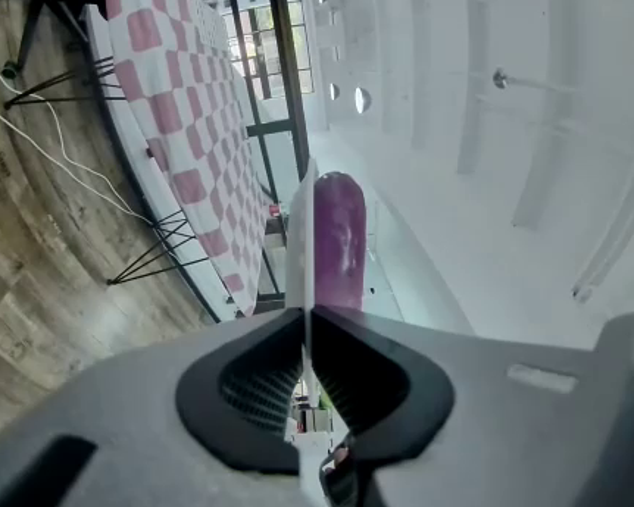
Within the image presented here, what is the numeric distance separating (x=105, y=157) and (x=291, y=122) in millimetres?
1043

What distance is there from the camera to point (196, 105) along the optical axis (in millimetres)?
457

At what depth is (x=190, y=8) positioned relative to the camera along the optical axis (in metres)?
0.334

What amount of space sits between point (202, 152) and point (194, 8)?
498 mm

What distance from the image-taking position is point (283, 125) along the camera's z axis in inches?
40.45

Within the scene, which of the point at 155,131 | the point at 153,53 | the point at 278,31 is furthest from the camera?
the point at 278,31

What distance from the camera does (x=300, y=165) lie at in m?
1.198

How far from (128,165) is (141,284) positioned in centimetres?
71.9

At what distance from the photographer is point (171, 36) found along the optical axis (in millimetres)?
290

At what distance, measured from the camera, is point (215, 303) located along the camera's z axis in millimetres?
1983

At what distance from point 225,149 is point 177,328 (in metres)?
1.422

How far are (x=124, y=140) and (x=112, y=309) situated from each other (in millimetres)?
929

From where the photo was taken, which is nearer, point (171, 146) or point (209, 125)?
point (171, 146)

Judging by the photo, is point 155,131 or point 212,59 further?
point 212,59

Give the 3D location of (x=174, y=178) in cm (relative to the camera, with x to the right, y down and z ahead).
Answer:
(-34.6, -17.0, 45.1)

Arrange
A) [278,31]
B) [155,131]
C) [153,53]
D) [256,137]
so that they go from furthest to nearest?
[256,137]
[278,31]
[155,131]
[153,53]

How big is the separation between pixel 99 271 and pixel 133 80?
1007 millimetres

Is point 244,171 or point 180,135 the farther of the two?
point 244,171

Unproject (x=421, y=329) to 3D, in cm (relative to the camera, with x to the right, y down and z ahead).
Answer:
(4.0, 3.1, 8.4)

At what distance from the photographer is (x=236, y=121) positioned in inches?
31.45

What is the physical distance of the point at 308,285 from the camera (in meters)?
0.115

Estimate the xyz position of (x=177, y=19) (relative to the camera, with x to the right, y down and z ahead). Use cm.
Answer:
(-34.8, -56.7, 29.4)

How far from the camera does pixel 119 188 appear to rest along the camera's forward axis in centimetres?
93.0
